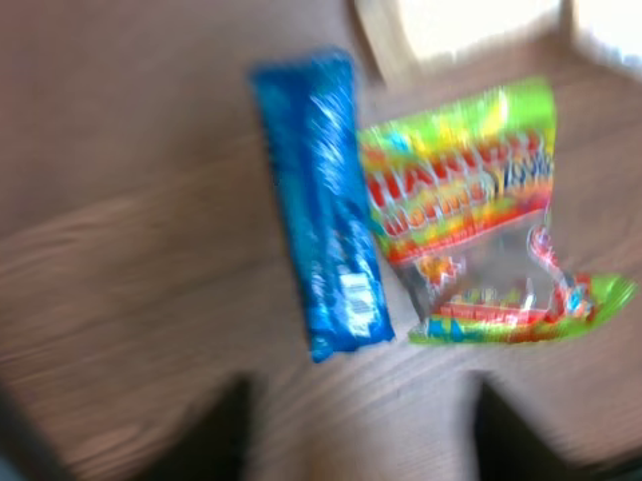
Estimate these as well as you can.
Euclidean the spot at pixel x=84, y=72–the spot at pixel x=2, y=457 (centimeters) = 26
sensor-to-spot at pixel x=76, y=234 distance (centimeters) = 29
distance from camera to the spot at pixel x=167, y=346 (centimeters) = 32
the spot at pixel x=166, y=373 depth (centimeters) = 33
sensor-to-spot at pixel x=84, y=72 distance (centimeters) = 26
